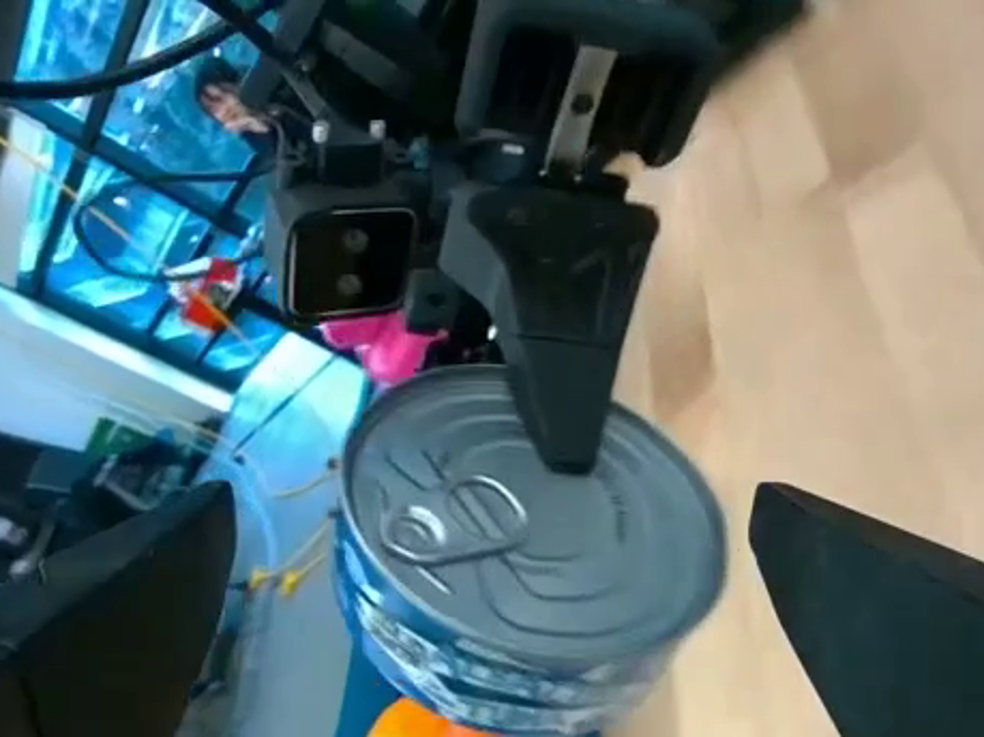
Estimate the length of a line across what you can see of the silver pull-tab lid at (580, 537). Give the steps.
Actual size ≈ 8.1 cm
Opposite edges: (343, 455), (721, 586)
Size in pixels = sqrt((721 - 343)^2 + (586 - 455)^2) = 400 px
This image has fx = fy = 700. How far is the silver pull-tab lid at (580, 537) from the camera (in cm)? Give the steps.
Distance = focal length * actual size / size in pixels = 700 * 8.1 / 400 = 14.2 cm
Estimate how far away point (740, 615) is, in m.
0.340
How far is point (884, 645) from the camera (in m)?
0.079
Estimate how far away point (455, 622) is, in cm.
12.5
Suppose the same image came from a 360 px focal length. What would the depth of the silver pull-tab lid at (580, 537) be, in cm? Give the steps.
Distance = focal length * actual size / size in pixels = 360 * 8.1 / 400 = 7.3 cm
